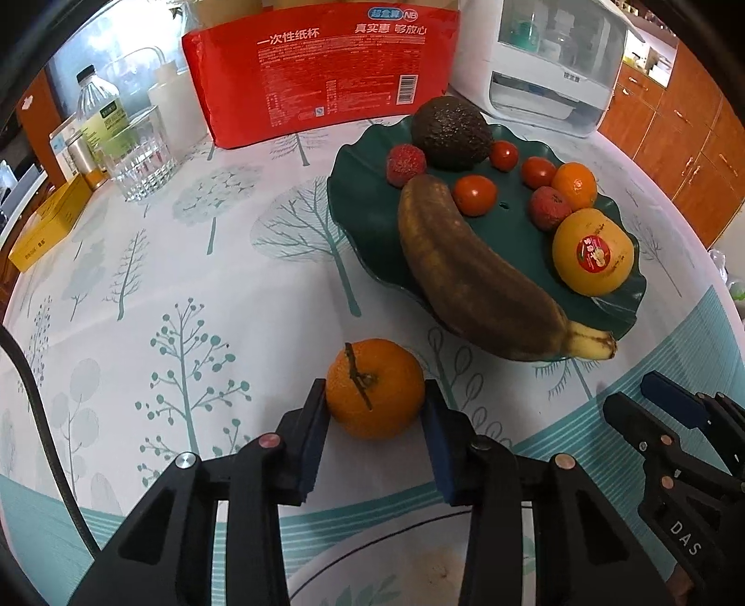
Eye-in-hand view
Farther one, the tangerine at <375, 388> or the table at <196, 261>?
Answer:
table
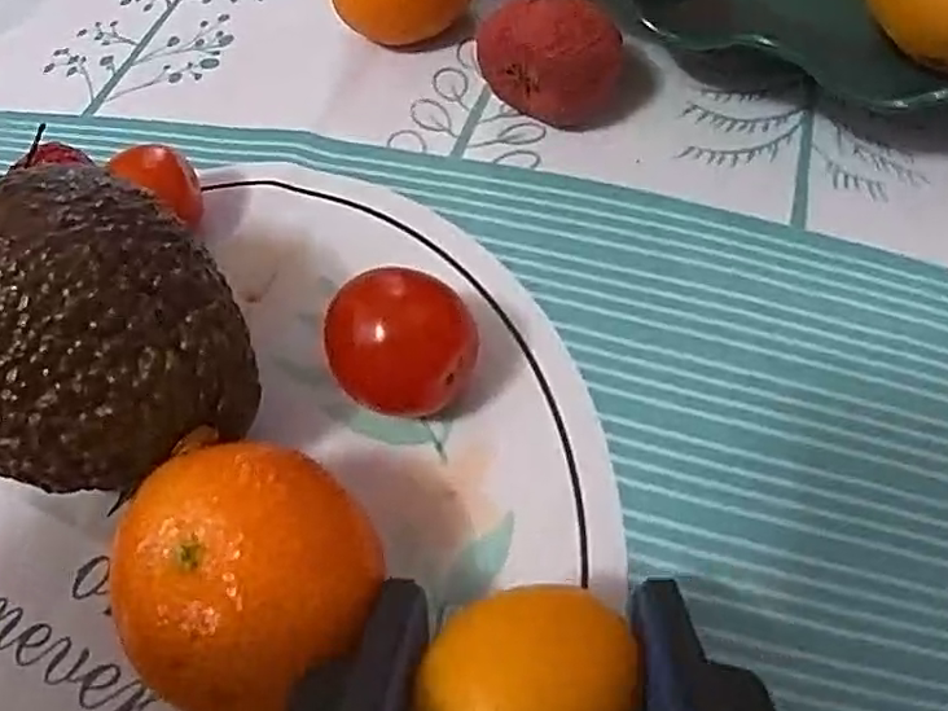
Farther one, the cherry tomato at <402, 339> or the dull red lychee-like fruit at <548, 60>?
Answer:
dull red lychee-like fruit
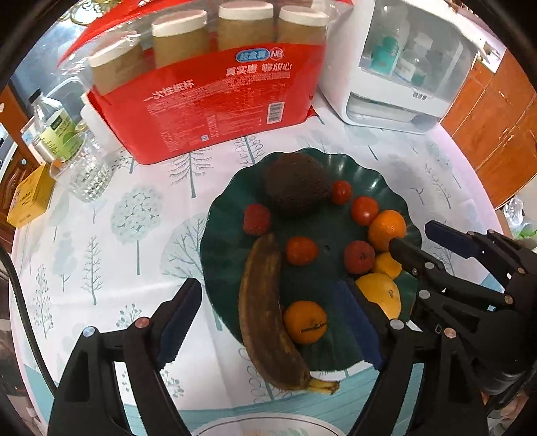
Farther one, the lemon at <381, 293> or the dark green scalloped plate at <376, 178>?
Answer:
dark green scalloped plate
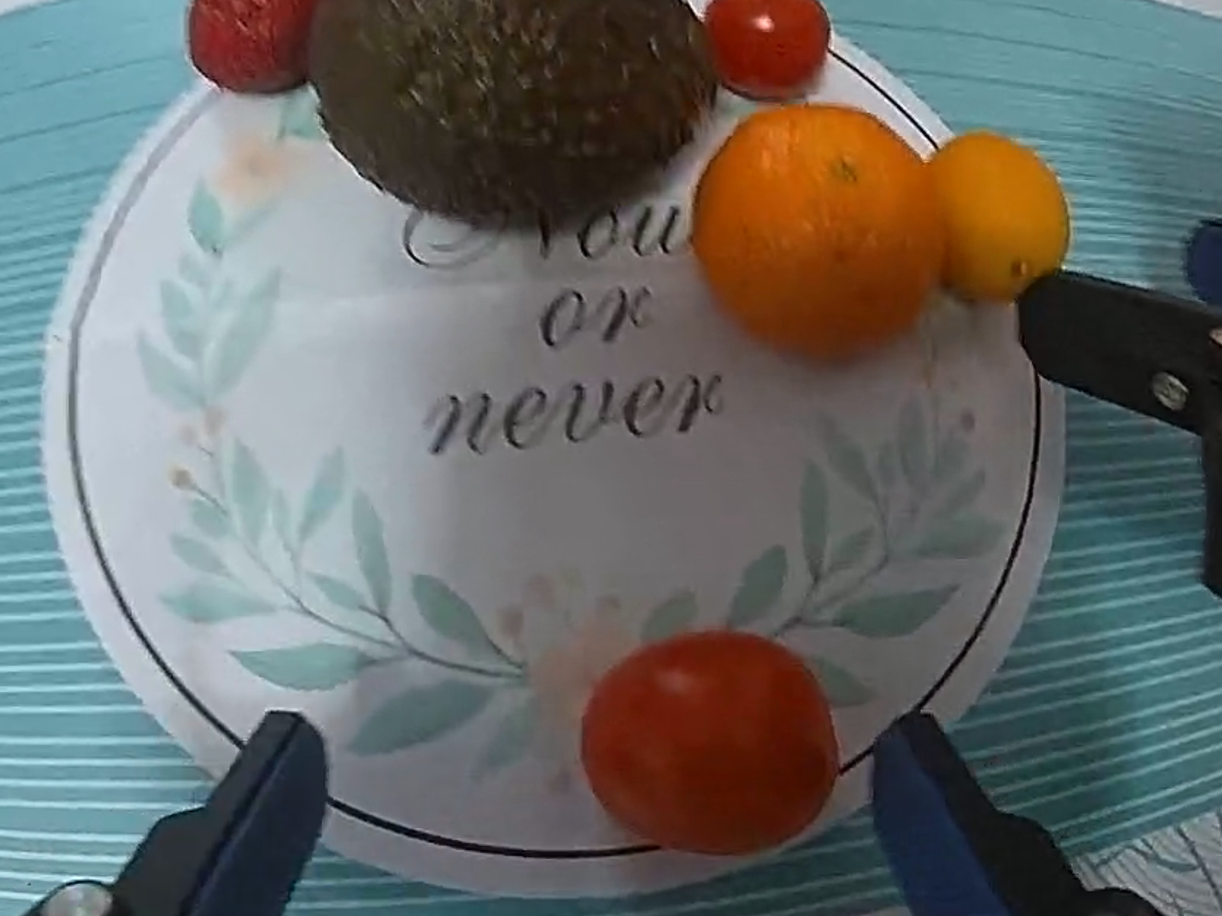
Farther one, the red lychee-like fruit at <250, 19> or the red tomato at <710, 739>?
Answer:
red lychee-like fruit
